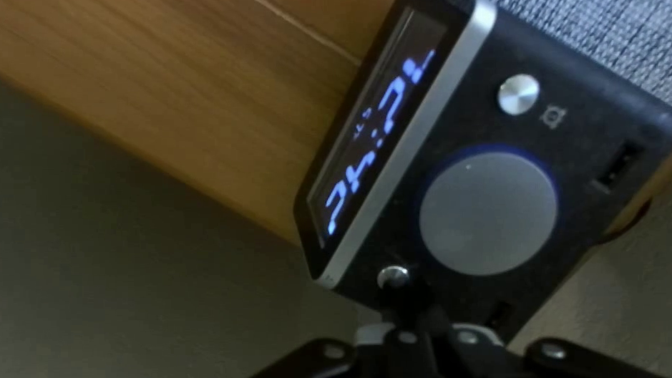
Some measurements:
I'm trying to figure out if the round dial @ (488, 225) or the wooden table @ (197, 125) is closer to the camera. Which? the round dial
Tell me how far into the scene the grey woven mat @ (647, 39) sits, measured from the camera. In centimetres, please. 19.0 cm
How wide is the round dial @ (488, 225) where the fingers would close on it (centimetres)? 3.9 cm
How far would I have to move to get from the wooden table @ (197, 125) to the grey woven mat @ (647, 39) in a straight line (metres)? 0.173 m
